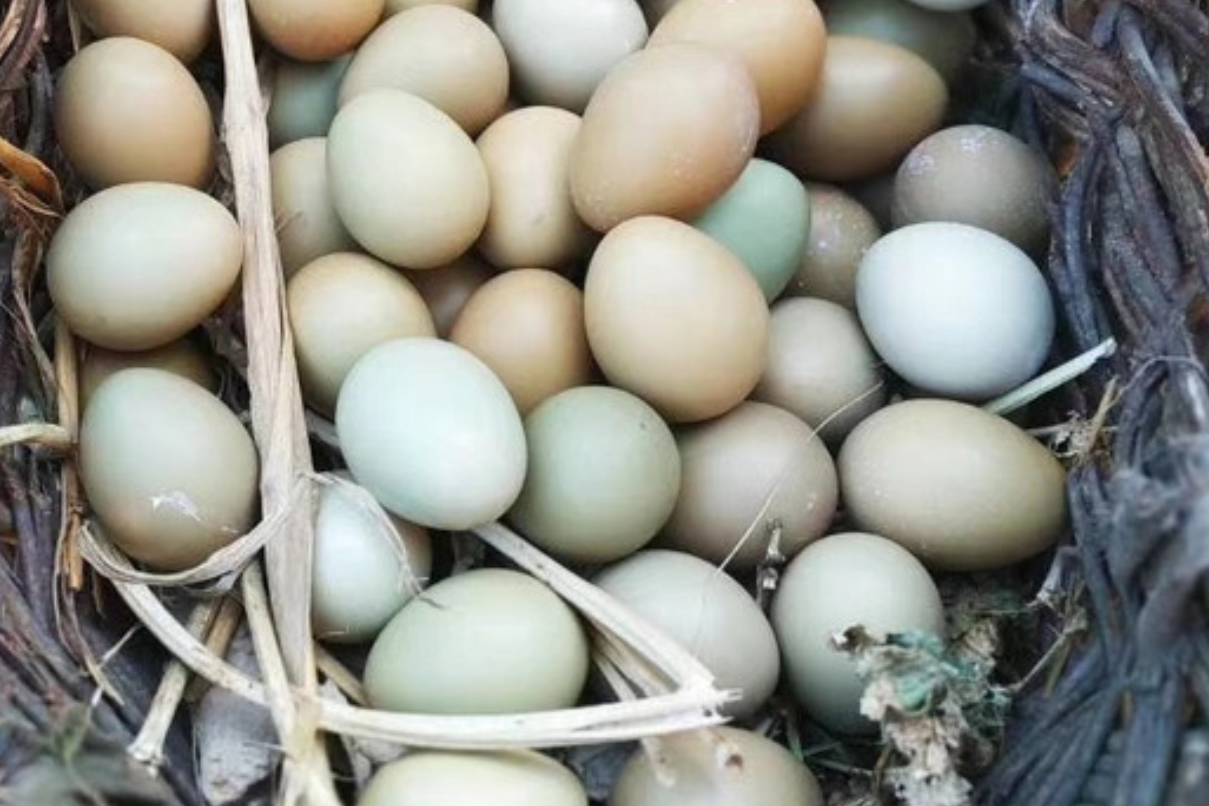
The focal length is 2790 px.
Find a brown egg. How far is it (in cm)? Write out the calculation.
Position in the image: (675, 319)
Edge pixels: (616, 227), (734, 408)
Span in the image = sqrt((734 - 616)**2 + (408 - 227)**2) = 216 px
True span ~ 4.6 cm
Distance from the camera = focal length * true span / span in the image = 2790 * 4.6 / 216 = 59.4 cm
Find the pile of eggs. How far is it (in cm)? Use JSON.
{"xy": [590, 189], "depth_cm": 61.1}
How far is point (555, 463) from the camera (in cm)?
58.7
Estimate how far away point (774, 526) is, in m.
0.600
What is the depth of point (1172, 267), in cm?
56.7
